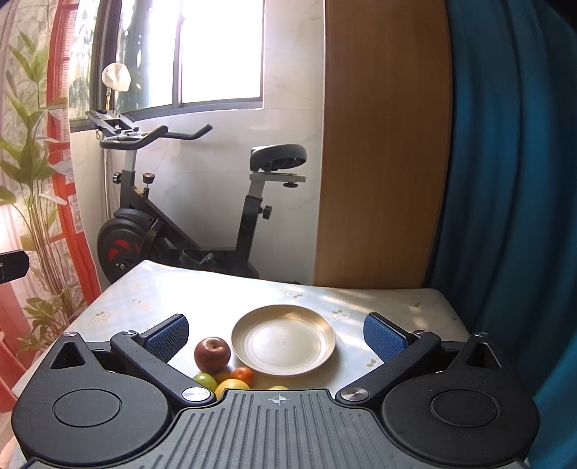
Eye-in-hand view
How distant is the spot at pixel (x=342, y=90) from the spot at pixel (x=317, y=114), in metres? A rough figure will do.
0.61 metres
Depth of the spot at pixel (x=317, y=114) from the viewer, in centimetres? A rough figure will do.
105 centimetres
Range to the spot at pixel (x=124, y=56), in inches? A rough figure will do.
41 inches
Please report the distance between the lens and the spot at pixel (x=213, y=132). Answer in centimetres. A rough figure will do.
116 centimetres
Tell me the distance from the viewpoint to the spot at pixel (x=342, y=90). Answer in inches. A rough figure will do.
20 inches
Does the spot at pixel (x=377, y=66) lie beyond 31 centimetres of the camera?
yes
